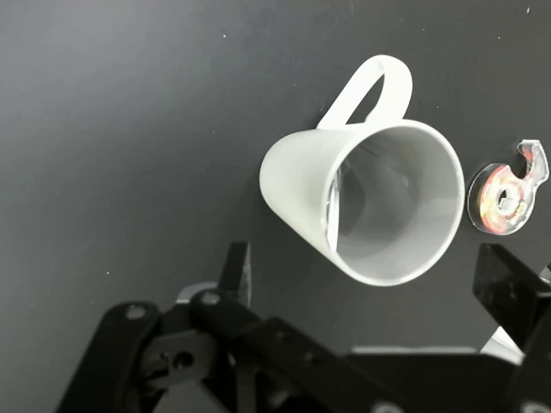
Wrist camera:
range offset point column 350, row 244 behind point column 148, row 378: 6.8 inches.
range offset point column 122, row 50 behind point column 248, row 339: 7.2 inches.
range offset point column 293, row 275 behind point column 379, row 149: 2.9 inches.
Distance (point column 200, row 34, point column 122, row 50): 2.0 inches.
